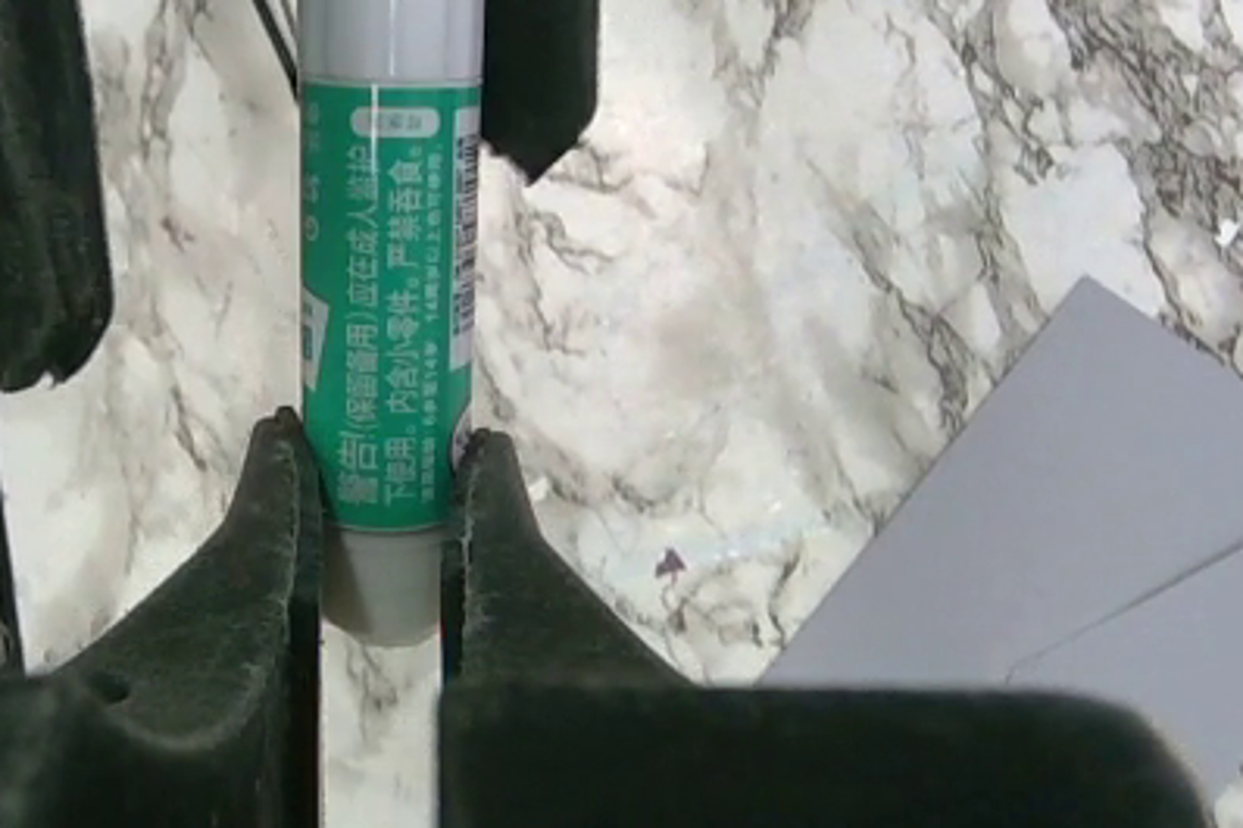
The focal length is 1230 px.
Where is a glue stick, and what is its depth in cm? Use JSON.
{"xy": [385, 23], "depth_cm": 11.9}
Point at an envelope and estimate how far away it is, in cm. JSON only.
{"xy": [1129, 535], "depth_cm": 35.1}
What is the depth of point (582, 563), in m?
0.376
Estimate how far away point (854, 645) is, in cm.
35.6
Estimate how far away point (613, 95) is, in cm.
41.2
